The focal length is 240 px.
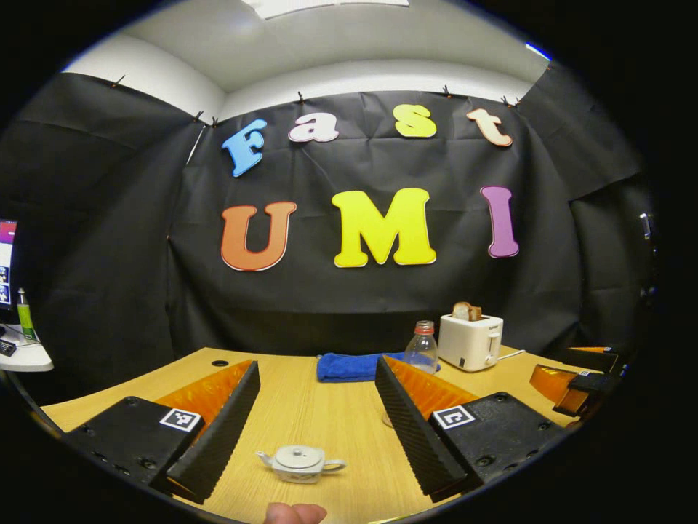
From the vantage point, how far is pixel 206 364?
519 millimetres

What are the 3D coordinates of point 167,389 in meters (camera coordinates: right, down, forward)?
(-0.382, 0.317, 0.312)

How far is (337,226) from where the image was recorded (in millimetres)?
781

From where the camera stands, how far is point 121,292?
0.520m

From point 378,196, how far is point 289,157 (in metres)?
0.431

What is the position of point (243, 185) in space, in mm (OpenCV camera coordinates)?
(-431, -373, 856)

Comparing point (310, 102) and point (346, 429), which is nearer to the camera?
point (346, 429)

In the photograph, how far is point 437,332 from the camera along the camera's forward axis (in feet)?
2.263

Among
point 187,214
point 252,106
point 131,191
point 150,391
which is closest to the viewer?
point 150,391

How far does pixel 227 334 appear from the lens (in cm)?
73.7

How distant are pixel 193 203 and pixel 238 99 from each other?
95.8 cm

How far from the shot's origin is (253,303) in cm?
73.6

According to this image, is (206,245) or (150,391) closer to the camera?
(150,391)

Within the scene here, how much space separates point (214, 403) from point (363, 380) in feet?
1.656

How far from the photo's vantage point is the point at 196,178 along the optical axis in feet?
2.738

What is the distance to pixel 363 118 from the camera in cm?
86.1

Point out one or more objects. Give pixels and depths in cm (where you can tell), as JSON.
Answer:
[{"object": "toaster", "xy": [470, 340], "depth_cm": 48.2}, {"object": "blue towel", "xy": [350, 367], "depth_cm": 54.7}, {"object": "clear bottle", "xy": [422, 348]}, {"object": "small white teapot", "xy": [300, 463]}, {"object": "table", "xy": [307, 407], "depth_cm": 36.4}]

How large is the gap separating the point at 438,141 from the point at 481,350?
2.793 feet
